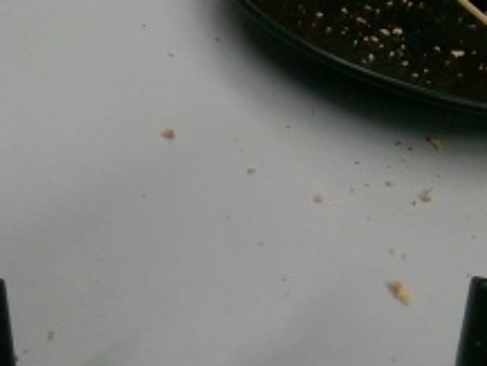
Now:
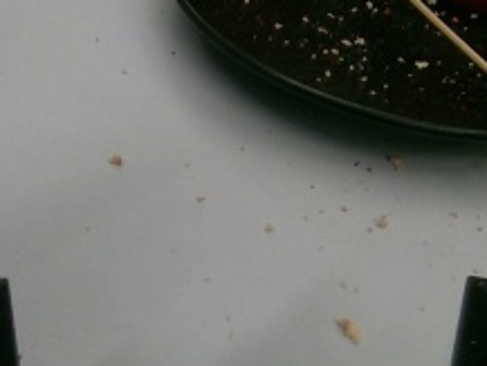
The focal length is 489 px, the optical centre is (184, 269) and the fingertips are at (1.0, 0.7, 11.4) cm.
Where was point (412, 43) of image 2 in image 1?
[447, 34]
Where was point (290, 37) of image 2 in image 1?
[332, 24]
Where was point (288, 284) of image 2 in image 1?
[338, 250]
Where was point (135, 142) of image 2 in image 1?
[186, 118]
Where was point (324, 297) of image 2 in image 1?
[373, 264]
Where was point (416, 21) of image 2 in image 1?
[449, 14]
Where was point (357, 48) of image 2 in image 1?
[396, 37]
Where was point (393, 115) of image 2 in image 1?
[439, 93]
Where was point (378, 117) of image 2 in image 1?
[424, 95]
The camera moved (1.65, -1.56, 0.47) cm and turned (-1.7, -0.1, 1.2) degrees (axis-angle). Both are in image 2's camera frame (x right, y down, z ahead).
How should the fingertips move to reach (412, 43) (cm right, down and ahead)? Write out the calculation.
Same point in image 1: (447, 34)
Lens distortion: small
With the camera's turn undone = (447, 34) rotated by (1.7, 0.1, -1.2) degrees = (447, 10)
Shift in x = 447 - 412 = 35 px
Pixels from centre = 447 - 184 = 263 px
Depth = (focal length * move right - pixels from centre * move ahead) / shift = (489 * 1.65 - 263 * 0.47) / 35 = (806.85 - 123.61) / 35 = 683.24 / 35 = 19.5 cm
Right of the camera = (x - centre x) * depth / focal length = (412 - 184) * 19.5 / 489 = 9.1 cm
Down from the camera = (y - centre y) * depth / focal length = (43 - 269) * 19.5 / 489 = -9.0 cm
Offset = (right, down, depth) - fingertips = (9.1, -9.0, 19.5) - (1.0, 0.7, 11.4) = (8.1, -9.7, 8.1) cm
Between the fingers? no
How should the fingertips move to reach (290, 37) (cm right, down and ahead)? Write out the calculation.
Same point in image 1: (332, 24)
Lens distortion: small
With the camera's turn undone = (332, 24) rotated by (1.7, 0.1, -1.2) degrees = (330, 2)
Shift in x = 330 - 290 = 40 px
Pixels from centre = 330 - 184 = 146 px
Depth = (focal length * move right - pixels from centre * move ahead) / shift = (489 * 1.65 - 146 * 0.47) / 40 = (806.85 - 68.62) / 40 = 738.23 / 40 = 18.5 cm
Right of the camera = (x - centre x) * depth / focal length = (290 - 184) * 18.5 / 489 = 4.0 cm
Down from the camera = (y - centre y) * depth / focal length = (37 - 269) * 18.5 / 489 = -8.8 cm
Offset = (right, down, depth) - fingertips = (4.0, -8.8, 18.5) - (1.0, 0.7, 11.4) = (3.0, -9.5, 7.1) cm
Between the fingers? no
